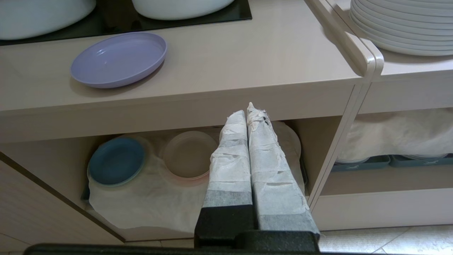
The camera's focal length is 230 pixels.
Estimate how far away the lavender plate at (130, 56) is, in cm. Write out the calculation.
Physical size ≈ 19.1 cm
Opposite edges: (72, 76), (166, 45)
Apparent size = √((166 − 72)² + (76 − 45)²) = 99 px
Depth = focal length × physical size ÷ apparent size = 230 × 19.1 ÷ 99 = 44.4 cm
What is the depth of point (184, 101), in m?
0.408
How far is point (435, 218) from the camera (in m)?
0.941
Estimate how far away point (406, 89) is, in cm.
40.7
